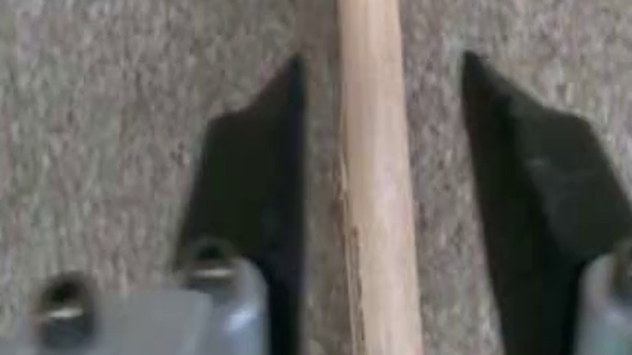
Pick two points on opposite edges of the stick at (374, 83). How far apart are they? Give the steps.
True size ~ 1.3 cm
Opposite edges: (340, 85), (403, 82)
Apparent size = sqrt((403 - 340)**2 + (85 - 82)**2) = 63 px
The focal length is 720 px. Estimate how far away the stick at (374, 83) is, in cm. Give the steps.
Depth = focal length * true size / apparent size = 720 * 1.3 / 63 = 14.9 cm
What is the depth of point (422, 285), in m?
0.156
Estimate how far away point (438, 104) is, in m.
0.154
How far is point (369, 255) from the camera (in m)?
0.147
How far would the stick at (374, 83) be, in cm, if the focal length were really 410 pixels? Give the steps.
Depth = focal length * true size / apparent size = 410 * 1.3 / 63 = 8.5 cm
